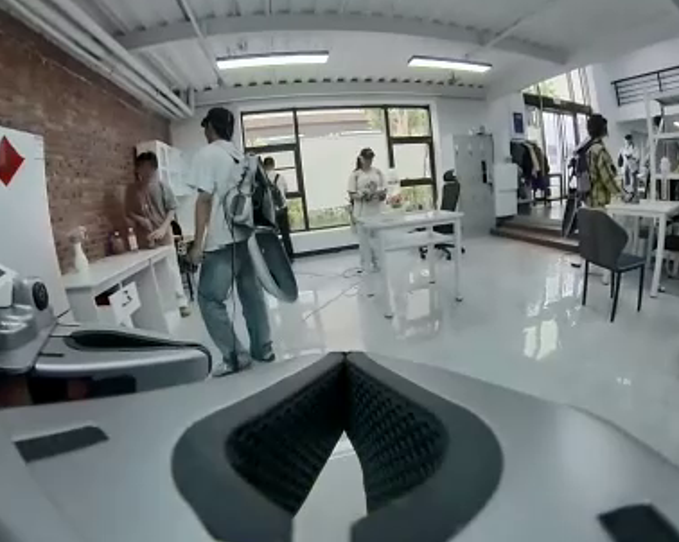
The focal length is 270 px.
<question>camera to the point at (484, 210) distance pls
Answer in a sentence.</question>
<answer>The point at (484, 210) appears at a camera distance of 4.53 metres.</answer>
<question>depth from camera for the point at (563, 144)
Answer in a sentence.</question>
<answer>The camera is separated from the point at (563, 144) by 4.35 metres.</answer>
<question>Tell me the distance from the viewpoint to the point at (453, 36). Answer in a sentence.</question>
<answer>The photo places the point at (453, 36) at a depth of 2.18 metres.</answer>
<question>How far is the point at (405, 275) from where the picture was taken? Answer in a sentence.</question>
<answer>From the look of it, the point at (405, 275) is 3.20 metres from the camera.</answer>
<question>which is nearer, the point at (512, 56) or the point at (396, 139)
Answer in a sentence.</question>
<answer>In the comparison between the point at (512, 56) and the point at (396, 139), the closer to the camera is the point at (512, 56).</answer>
<question>How far back from the lens is the point at (148, 87)? Answer in a sentence.</question>
<answer>Relative to the camera, the point at (148, 87) sits at a depth of 2.24 metres.</answer>
